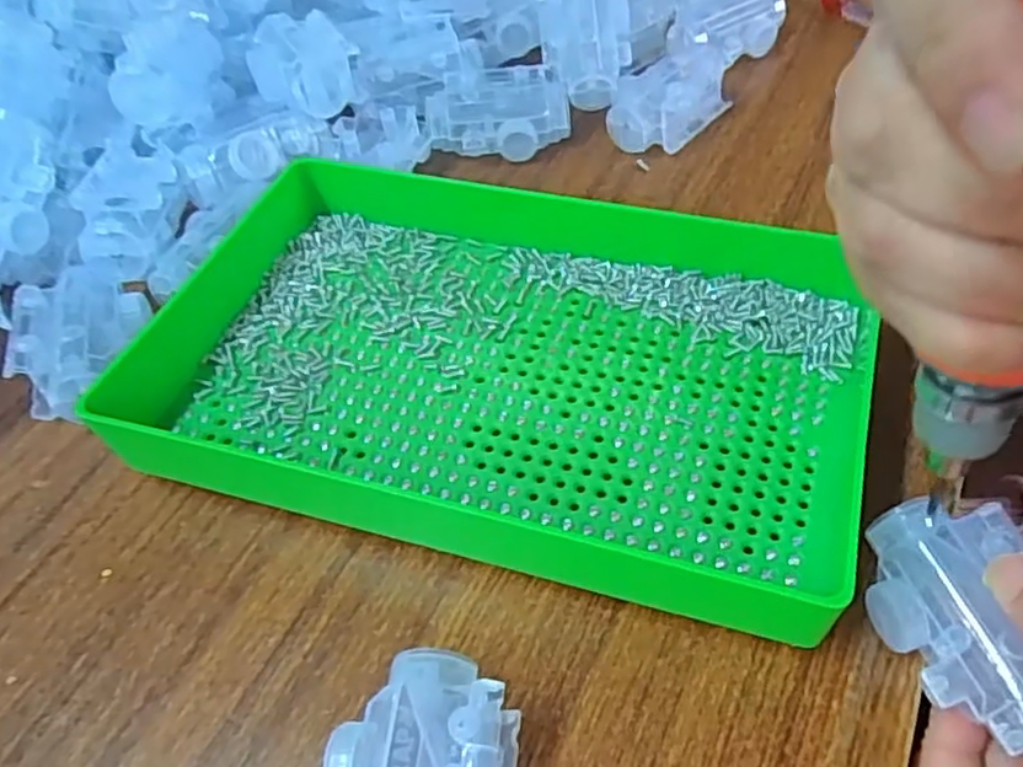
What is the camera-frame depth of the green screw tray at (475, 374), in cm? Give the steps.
Opposite edges: (89, 389), (856, 594)
Physical span across the line of sight ≈ 28.3 cm
Span in pixels = √((856 − 89)² + (594 − 389)²) = 794 px
Focal length ≈ 780 px
Depth = focal length × physical span ÷ span in pixels = 780 × 28.3 ÷ 794 = 27.8 cm
